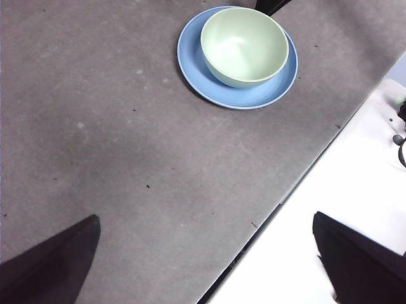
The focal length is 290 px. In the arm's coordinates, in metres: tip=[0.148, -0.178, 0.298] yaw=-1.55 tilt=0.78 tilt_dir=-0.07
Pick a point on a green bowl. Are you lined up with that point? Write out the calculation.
Green bowl: pixel (245, 45)
Going straight down, the gripper lands at: (191, 260)
Gap right in the image ≈ 0.085 m
Gap up in the image ≈ 0.346 m
Image right, in the arm's axes = (cos(yaw), sin(yaw)) = (cos(-1.55), sin(-1.55)) = (0.021, -1.000)
Image up, in the arm's axes = (-sin(yaw), cos(yaw)) = (1.000, 0.021)
Move = gap right × image right + gap up × image up = 0.085 × (0.021, -1.000) + 0.346 × (1.000, 0.021) = (0.348, -0.078) m
New position = tip + move = (0.148, -0.178) + (0.348, -0.078) = (0.496, -0.256) m
Length of the move = √(0.348² + (-0.078)²) = 0.357 m
Lined up (within 0.02 m)? 0.357 ≥ 0.02, so no
